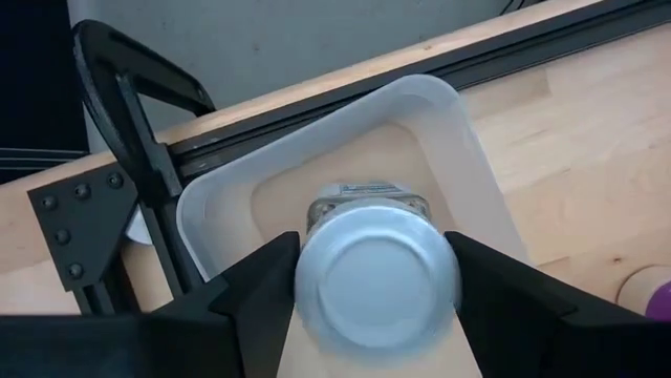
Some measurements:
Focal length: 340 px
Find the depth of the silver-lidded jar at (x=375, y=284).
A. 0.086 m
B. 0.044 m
A.
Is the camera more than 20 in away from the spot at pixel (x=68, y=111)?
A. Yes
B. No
A.
